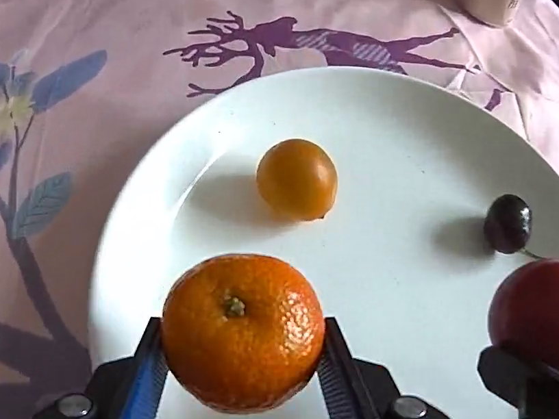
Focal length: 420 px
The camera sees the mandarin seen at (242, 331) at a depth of 10.0 cm.
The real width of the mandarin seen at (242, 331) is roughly 4.3 cm.
